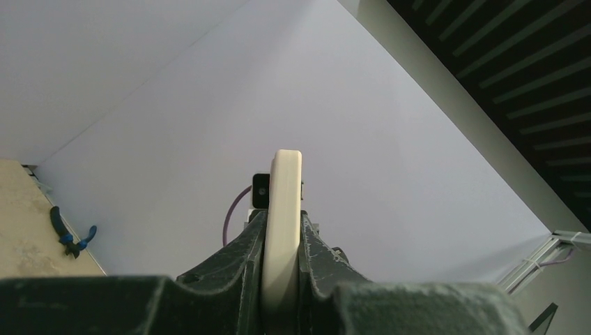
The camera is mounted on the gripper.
From the viewpoint of this photo, the phone case @ (282, 231) is 111 mm away.
In this image, the depth of the surface at (56, 105) is roughly 683 mm.
The depth of the surface at (115, 192) is 794 mm.
As far as I can tell, the surface at (382, 197) is 800 mm from the camera.
As far as I can tell, the surface at (58, 27) is 546 mm from the camera.
